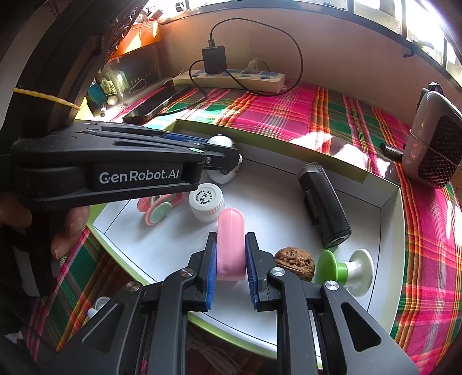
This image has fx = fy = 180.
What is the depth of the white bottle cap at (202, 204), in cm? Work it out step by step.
True span ≈ 2.6 cm
Opposite edges: (191, 210), (223, 195)
Apparent span = √((223 - 191)² + (210 - 195)²) = 35 px
Depth = focal length · true span / apparent span = 180 · 2.6 / 35 = 13.4 cm
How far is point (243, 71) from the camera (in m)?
0.33
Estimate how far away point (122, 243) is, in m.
0.13
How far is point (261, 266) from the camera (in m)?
0.08
